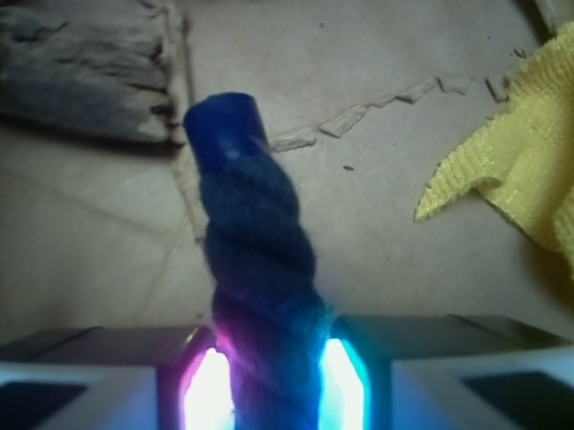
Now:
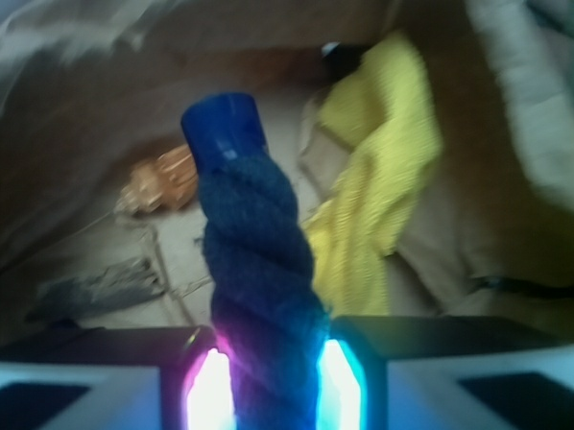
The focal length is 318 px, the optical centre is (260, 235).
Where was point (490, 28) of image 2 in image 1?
out of view
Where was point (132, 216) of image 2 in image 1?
out of view
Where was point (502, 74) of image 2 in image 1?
out of view
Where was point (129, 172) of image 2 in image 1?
out of view
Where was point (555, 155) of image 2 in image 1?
out of view
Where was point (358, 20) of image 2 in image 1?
out of view
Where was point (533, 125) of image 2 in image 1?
out of view
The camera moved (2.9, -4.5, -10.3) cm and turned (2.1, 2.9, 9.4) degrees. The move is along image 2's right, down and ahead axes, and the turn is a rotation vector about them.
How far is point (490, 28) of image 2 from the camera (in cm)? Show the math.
Same point in image 1: out of view, so can't triangulate
Estimated depth ≈ 7.6 cm
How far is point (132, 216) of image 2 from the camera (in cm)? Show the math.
Same point in image 1: out of view, so can't triangulate
Estimated depth ≈ 16.9 cm
